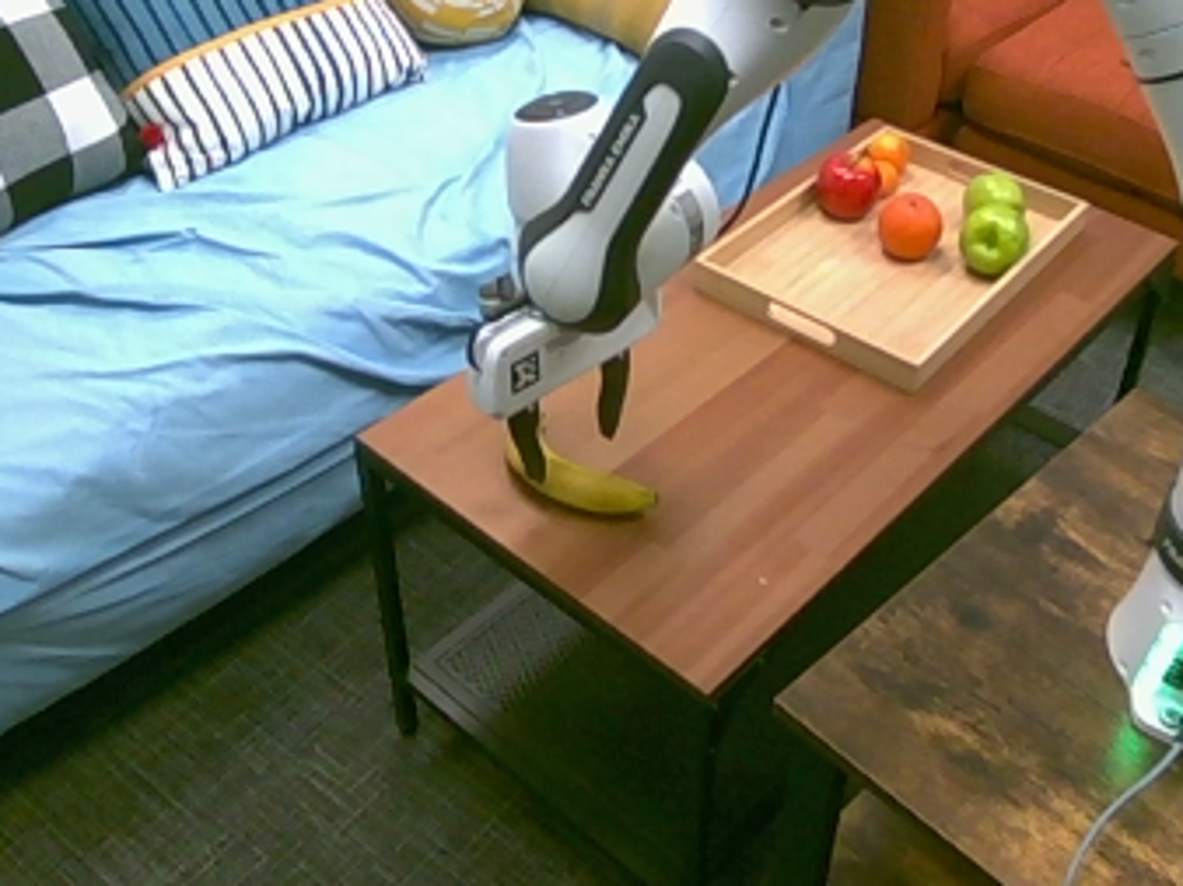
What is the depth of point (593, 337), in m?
1.196
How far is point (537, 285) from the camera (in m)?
1.006
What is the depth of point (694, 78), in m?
0.898
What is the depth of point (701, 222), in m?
1.059
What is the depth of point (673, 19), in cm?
91.4
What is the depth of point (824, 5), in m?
0.891
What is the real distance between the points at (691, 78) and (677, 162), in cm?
6.0
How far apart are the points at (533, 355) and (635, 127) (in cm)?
29.2
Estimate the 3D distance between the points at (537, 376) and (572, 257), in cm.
20.9
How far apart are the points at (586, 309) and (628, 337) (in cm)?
24.1
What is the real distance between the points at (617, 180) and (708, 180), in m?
0.144
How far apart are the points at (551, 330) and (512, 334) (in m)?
0.040
